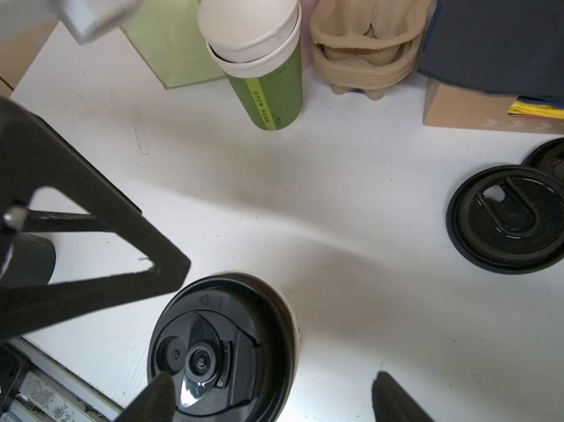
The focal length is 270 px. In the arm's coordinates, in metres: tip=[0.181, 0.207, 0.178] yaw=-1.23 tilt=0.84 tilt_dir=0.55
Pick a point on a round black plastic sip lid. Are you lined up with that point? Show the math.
Round black plastic sip lid: at (220, 362)
Spot straight below the gripper: (292, 371)
Offset right in the picture ≈ -0.036 m
Offset up in the picture ≈ 0.004 m
Picture right, in the arm's axes = (cos(yaw), sin(yaw)) = (cos(-1.23), sin(-1.23)) = (0.334, -0.942)
Picture up, in the arm's axes = (-sin(yaw), cos(yaw)) = (0.942, 0.334)
Move = offset right * picture right + offset up * picture up = -0.036 * (0.334, -0.942) + 0.004 * (0.942, 0.334) = (-0.008, 0.035) m
Goal = tip + move = (0.181, 0.207) + (-0.008, 0.035) = (0.173, 0.242) m
Length of the move = sqrt((-0.008)^2 + 0.035^2) = 0.036 m
Lined up (within 0.02 m)? 0.036 >= 0.02, so no
